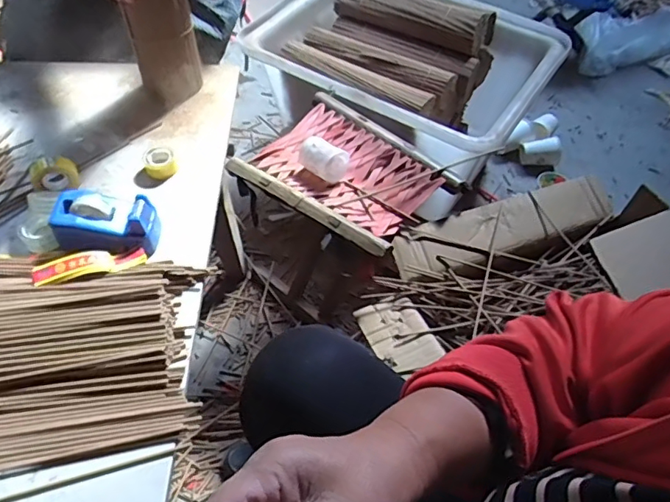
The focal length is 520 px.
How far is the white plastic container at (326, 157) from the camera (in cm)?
83.0
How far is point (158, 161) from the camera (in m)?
0.638
